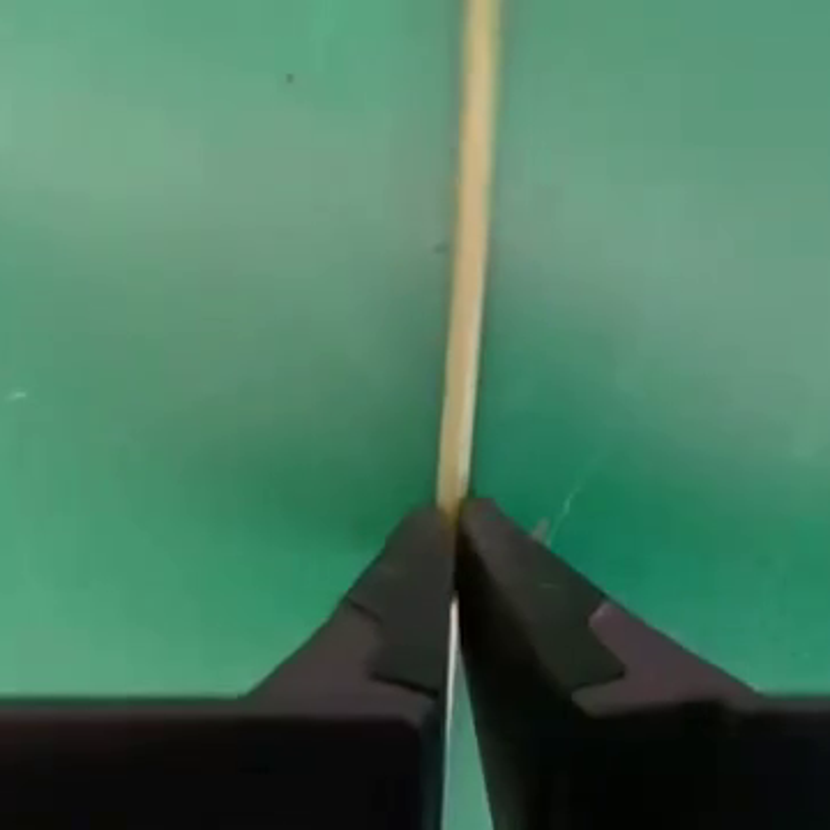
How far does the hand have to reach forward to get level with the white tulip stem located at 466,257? 0.007 metres
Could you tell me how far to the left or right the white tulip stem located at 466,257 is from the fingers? 0.001 metres right
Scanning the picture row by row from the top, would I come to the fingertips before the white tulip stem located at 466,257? no
